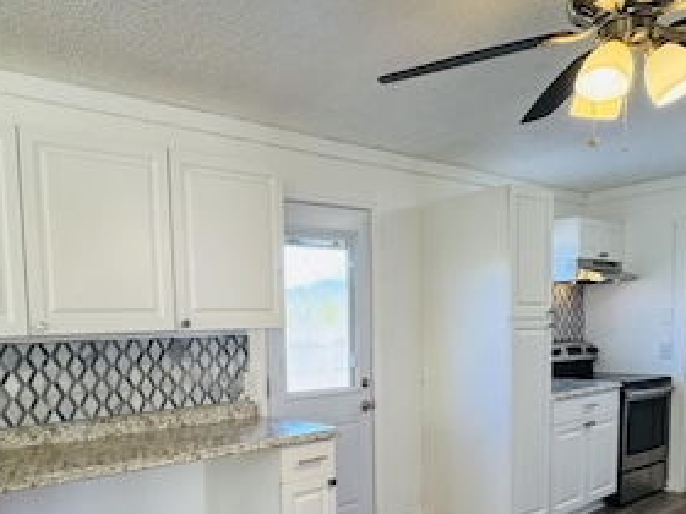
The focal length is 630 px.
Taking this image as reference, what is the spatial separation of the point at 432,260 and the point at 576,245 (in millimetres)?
1323

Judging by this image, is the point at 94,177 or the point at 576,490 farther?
the point at 576,490

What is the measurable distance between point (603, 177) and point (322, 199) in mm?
2538

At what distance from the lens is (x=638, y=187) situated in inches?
217

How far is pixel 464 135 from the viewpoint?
3878mm

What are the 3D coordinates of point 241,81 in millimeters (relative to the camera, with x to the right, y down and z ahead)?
(-466, -721, 2867)

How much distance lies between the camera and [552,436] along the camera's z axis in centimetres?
400

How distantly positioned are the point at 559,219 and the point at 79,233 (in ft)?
13.0

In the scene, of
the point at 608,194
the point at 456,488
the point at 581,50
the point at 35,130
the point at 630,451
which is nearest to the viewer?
the point at 35,130

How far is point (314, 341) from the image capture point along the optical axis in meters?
3.54

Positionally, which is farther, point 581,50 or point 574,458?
point 574,458

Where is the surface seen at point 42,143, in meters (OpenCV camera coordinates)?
(-1.08, -0.40, 2.22)

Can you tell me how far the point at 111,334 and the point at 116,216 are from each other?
45 cm

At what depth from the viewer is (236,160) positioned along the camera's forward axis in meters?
3.02

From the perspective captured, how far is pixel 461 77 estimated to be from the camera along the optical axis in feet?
9.82

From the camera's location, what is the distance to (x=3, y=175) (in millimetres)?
2091

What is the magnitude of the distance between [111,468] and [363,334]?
2.07 m

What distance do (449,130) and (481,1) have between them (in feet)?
4.68

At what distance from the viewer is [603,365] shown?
5538mm

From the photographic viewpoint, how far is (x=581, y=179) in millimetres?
5251

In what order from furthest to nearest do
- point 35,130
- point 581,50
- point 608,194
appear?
1. point 608,194
2. point 581,50
3. point 35,130

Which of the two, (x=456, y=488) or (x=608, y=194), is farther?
(x=608, y=194)

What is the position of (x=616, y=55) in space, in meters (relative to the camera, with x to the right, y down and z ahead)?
(0.71, -0.51, 2.00)
